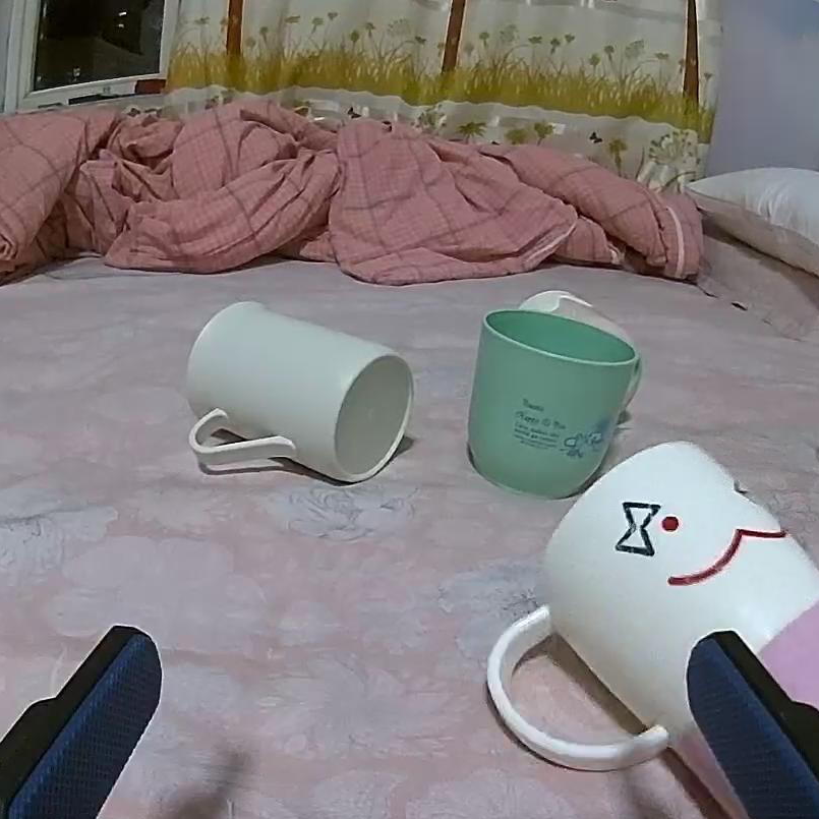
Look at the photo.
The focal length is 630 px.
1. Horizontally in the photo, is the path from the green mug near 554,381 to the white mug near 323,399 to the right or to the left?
left
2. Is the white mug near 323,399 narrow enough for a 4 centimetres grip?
no
